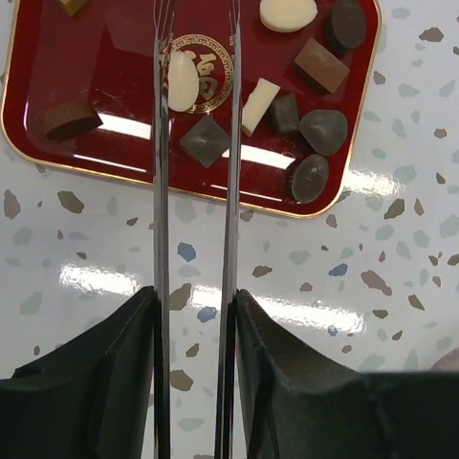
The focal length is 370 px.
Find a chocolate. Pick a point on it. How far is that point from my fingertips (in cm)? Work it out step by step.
Where the fingertips would meet: pixel (194, 294), depth ≈ 14.8 cm
Chocolate: pixel (322, 128), depth ≈ 25.8 cm
Ahead = object depth - fingertip depth = 25.8 - 14.8 = 11.0 cm
Right of the fingertips ≈ 8.3 cm
Down from the fingertips ≈ -9.7 cm
Straight-line distance = √(ahead² + right² + down²) = √(11.0² + 8.3² + (-9.7)²) = 16.9 cm
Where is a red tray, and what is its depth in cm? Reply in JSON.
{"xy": [91, 56], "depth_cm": 26.0}
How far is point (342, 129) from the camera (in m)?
0.260
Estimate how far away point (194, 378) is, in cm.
29.4
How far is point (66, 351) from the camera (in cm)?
8.4
